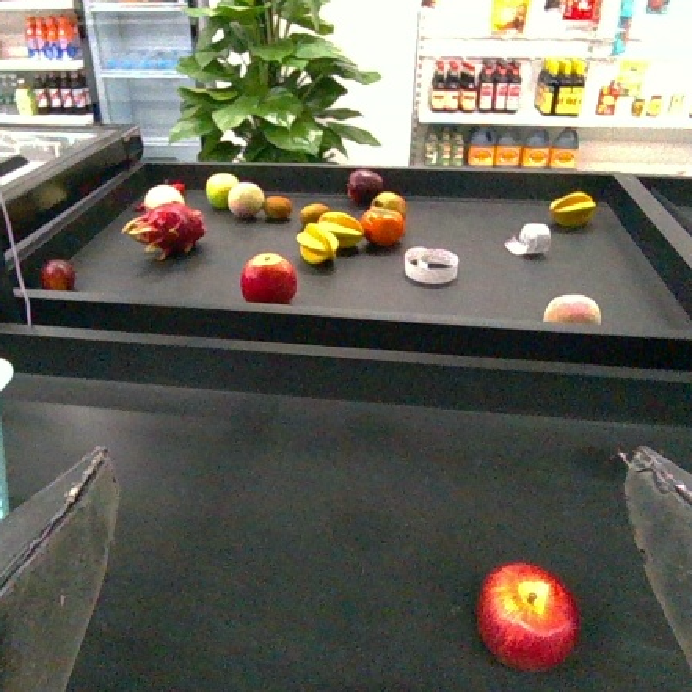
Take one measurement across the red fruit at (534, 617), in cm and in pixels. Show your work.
True span ≈ 8.1 cm
Edges: (477, 617), (578, 617)
Apparent span = 578 - 477 = 101 px
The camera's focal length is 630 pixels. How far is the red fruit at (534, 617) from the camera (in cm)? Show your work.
Distance = focal length * true span / apparent span = 630 * 8.1 / 101 = 50.5 cm
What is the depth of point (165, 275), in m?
1.170
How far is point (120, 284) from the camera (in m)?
1.144
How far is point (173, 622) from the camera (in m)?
0.569
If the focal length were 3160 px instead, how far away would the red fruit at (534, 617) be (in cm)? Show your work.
Distance = focal length * true span / apparent span = 3160 * 8.1 / 101 = 253.4 cm
